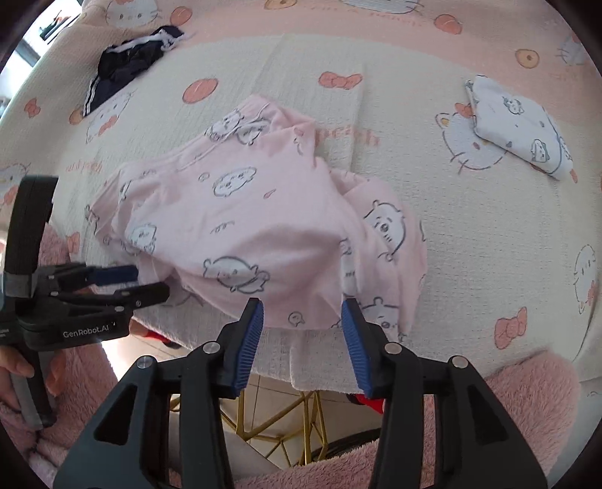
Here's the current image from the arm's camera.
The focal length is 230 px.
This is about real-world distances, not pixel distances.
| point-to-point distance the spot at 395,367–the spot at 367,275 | 0.061 m |
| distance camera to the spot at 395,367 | 0.066 m |
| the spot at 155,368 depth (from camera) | 0.064 m |
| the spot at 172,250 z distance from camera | 0.147 m |
